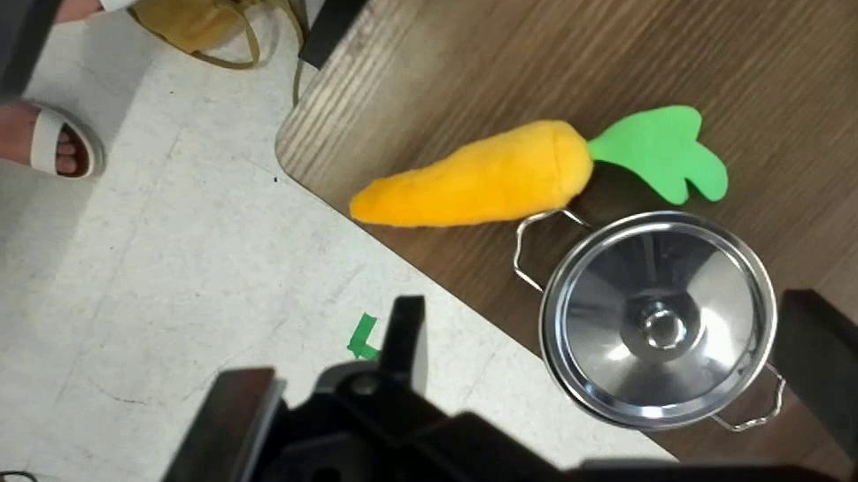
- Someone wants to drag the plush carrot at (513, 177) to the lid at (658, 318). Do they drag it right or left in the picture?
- Right
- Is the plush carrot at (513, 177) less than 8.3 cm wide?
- Yep
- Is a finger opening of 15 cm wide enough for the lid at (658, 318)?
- Yep
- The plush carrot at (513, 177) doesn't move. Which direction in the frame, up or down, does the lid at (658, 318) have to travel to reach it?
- Up
